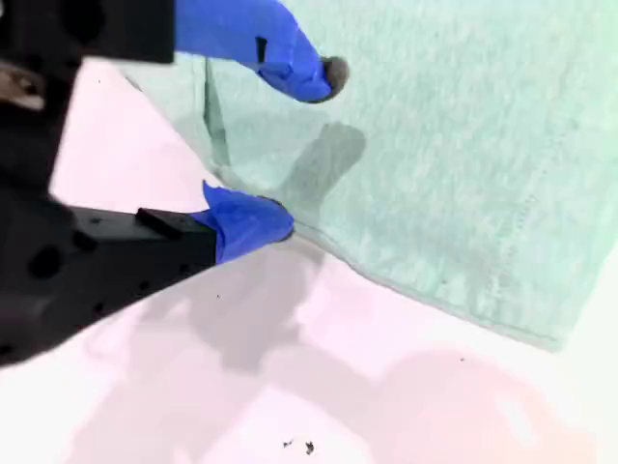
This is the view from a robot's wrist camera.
Judging by eye, the spot at (313, 352) is 144 millimeters from the camera.
Of the spot at (107, 449) and the spot at (405, 331), the shallower in depth is the spot at (405, 331).
Judging by eye, the spot at (374, 430) is 129 millimeters from the camera.
The distance between the lens and the spot at (227, 381) is 154 millimeters.
